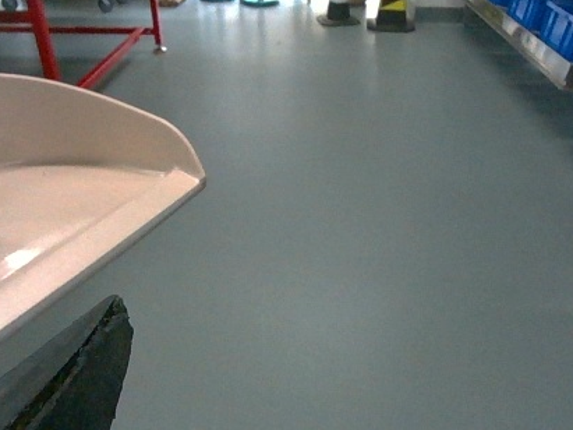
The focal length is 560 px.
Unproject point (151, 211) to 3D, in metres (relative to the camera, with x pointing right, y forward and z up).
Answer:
(-0.066, 0.277, 0.002)

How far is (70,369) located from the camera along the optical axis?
0.08 meters

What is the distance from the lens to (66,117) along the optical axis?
12.69 inches

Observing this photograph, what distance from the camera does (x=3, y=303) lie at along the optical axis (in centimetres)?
22.6

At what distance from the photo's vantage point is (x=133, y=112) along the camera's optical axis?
32.8cm

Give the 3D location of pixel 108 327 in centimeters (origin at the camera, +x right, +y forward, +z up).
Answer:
(-2.8, 9.0, -1.8)

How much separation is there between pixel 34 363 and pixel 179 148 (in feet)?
0.79

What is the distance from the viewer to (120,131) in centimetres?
31.8

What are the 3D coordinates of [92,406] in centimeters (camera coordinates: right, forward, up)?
(-2.9, 8.6, -2.9)

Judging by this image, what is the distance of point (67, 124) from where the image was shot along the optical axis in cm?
32.3

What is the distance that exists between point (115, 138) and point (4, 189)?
0.209 feet

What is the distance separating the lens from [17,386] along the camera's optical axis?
0.08m

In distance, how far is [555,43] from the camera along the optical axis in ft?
7.47

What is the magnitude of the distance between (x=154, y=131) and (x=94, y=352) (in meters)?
0.24

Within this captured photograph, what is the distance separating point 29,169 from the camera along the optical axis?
1.054ft
